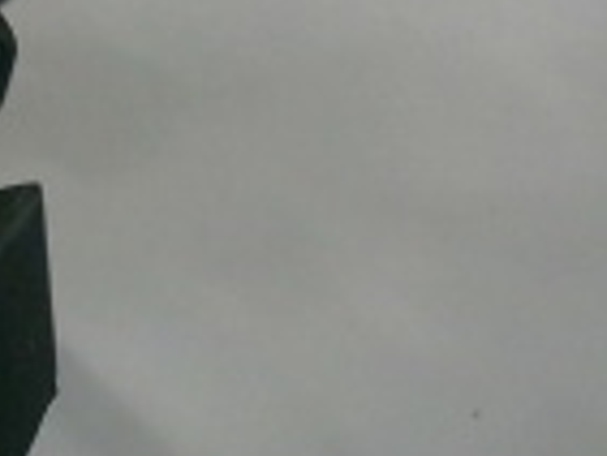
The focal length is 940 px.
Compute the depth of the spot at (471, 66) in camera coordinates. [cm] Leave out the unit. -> 23.6
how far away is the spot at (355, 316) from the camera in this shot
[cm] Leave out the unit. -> 19.7
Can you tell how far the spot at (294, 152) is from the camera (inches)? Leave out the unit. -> 9.0
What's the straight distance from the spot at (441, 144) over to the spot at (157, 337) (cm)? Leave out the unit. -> 8.0
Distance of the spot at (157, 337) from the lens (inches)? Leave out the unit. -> 8.0
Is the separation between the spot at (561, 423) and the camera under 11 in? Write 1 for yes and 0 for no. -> 1
